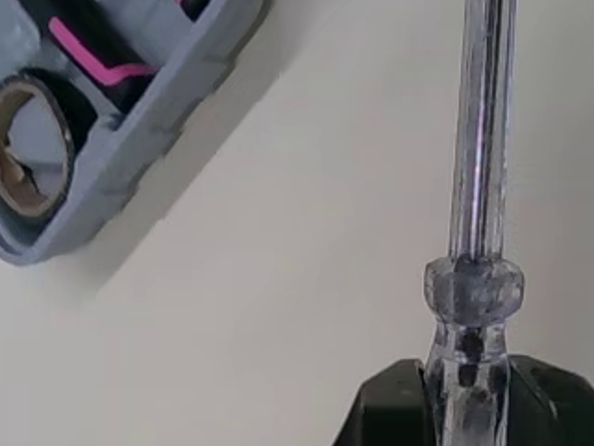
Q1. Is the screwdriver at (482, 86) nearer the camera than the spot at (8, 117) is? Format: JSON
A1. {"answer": true}

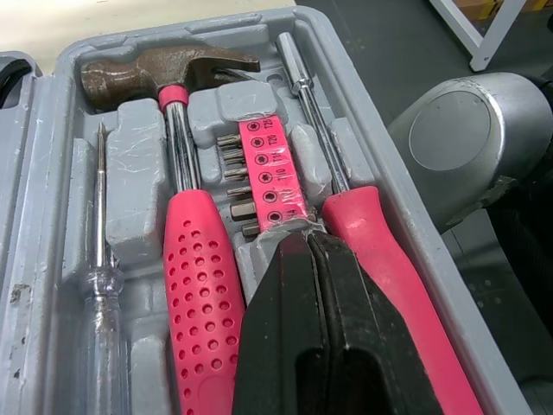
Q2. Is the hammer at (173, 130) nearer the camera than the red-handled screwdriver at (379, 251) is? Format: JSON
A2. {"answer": false}

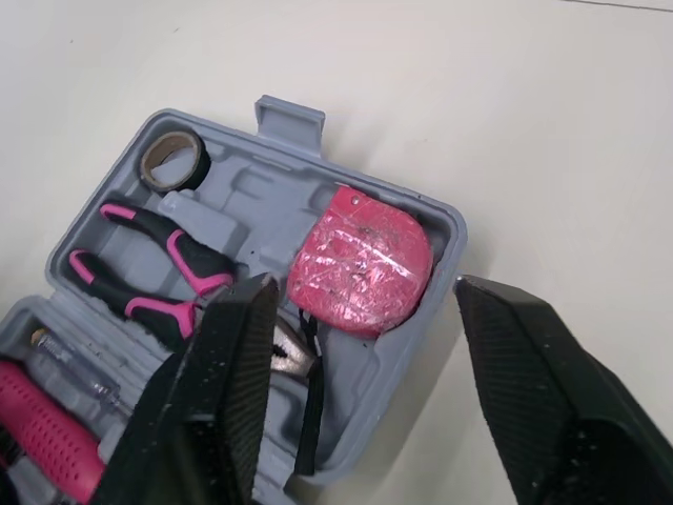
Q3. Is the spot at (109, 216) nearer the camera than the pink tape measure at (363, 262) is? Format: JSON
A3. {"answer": false}

